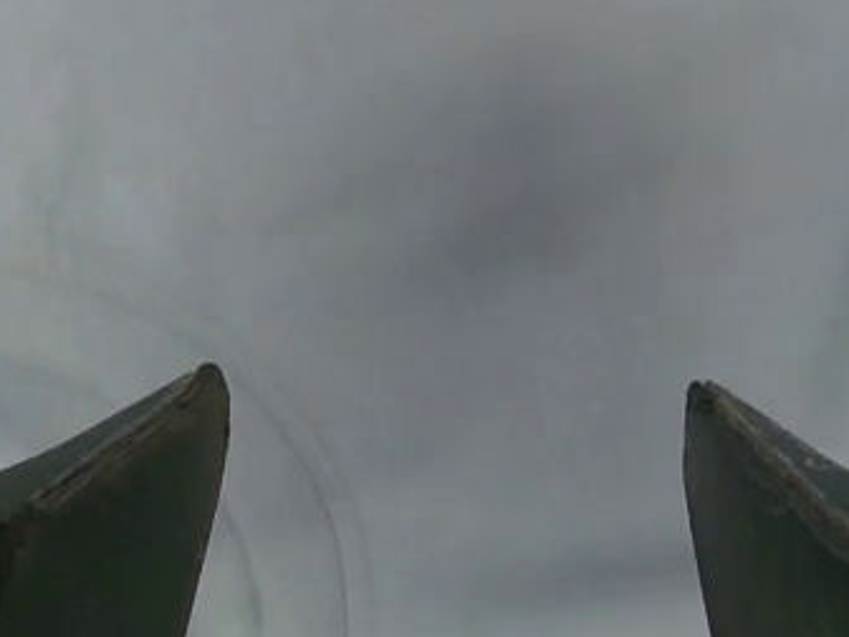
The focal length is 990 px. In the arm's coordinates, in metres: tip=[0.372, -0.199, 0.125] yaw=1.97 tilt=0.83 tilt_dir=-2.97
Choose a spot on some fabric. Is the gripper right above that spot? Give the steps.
Fabric: at (486, 59)
Where the gripper would land: (369, 315)
Error right in the picture ≈ 0.029 m
Error up in the picture ≈ 0.066 m
Picture right, in the arm's axes = (cos(yaw), sin(yaw)) = (cos(1.97), sin(1.97)) = (-0.389, 0.921)
Picture up, in the arm's axes = (-sin(yaw), cos(yaw)) = (-0.921, -0.389)
Move = error right × picture right + error up × picture up = 0.029 × (-0.389, 0.921) + 0.066 × (-0.921, -0.389) = (-0.072, 0.001) m
Target = tip + move = (0.372, -0.199) + (-0.072, 0.001) = (0.300, -0.198) m
Length of the move = √((-0.072)² + 0.001²) = 0.072 m
Lined up (within 0.02 m)? 0.072 ≥ 0.02, so no
